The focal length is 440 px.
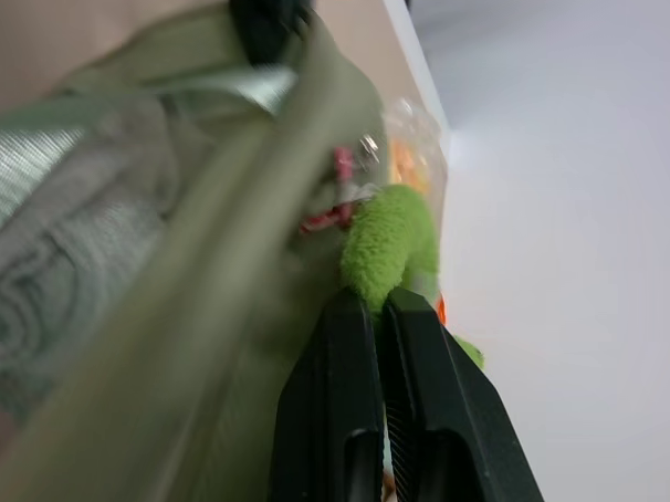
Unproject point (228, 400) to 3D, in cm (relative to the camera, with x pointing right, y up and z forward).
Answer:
(-2.1, -3.0, 8.5)

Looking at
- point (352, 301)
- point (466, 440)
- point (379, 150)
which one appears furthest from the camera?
point (379, 150)

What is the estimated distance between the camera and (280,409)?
0.215 ft

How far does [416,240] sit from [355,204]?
17 mm

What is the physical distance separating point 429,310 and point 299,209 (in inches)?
1.62

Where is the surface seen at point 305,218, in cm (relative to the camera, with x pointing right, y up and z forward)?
(-0.7, 0.8, 10.5)

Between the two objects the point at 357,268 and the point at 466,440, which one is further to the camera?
the point at 357,268

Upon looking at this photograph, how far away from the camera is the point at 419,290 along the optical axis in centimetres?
10.5

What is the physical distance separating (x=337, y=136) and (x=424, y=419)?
7.5cm

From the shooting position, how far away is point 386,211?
0.099 meters

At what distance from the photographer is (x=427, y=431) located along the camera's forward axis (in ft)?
0.196

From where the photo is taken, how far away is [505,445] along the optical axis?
61 millimetres

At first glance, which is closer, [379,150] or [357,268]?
[357,268]

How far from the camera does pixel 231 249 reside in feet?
0.308

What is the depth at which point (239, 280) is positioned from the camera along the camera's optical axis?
9.3cm

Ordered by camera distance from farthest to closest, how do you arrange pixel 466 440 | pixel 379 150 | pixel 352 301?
pixel 379 150, pixel 352 301, pixel 466 440

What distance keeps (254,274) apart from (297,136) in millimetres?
37

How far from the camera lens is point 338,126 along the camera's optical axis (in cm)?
11.3

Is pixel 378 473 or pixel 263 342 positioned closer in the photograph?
pixel 378 473

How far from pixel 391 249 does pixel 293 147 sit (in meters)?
0.036

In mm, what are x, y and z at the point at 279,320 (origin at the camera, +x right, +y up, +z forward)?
(-12, -15, 95)

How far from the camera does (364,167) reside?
0.112 metres
